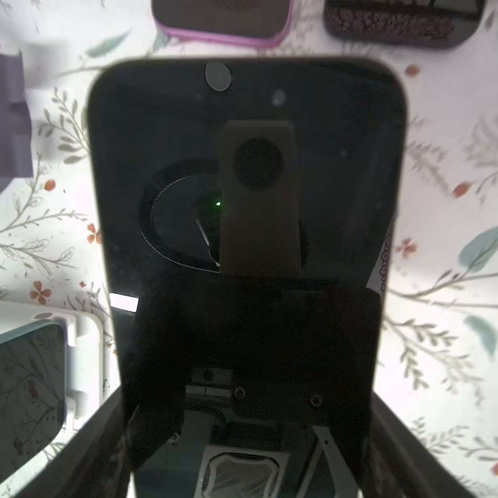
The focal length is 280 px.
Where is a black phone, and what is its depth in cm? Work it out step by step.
Location: (423, 23)
Endpoints: (325, 24), (479, 24)
Apparent span = 479 − 325 = 154 px
True span ≈ 6.9 cm
Depth = focal length × true span / apparent span = 280 × 6.9 / 154 = 12.5 cm
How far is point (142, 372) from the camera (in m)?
0.08
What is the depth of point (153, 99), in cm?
6.4
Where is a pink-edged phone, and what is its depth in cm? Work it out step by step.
Location: (252, 23)
Endpoints: (157, 23), (289, 23)
Apparent span = 289 − 157 = 132 px
True span ≈ 6.7 cm
Depth = focal length × true span / apparent span = 280 × 6.7 / 132 = 14.2 cm
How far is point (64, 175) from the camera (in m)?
0.17
